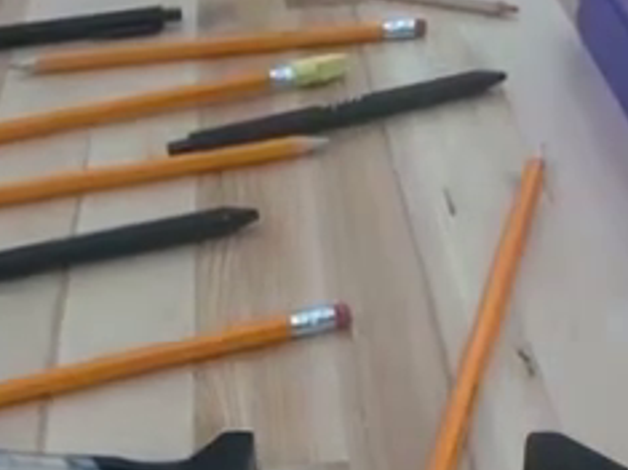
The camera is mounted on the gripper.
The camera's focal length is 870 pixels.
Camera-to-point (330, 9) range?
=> 432 millimeters
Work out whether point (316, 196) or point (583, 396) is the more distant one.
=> point (316, 196)
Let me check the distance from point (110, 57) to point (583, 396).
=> 259 millimeters
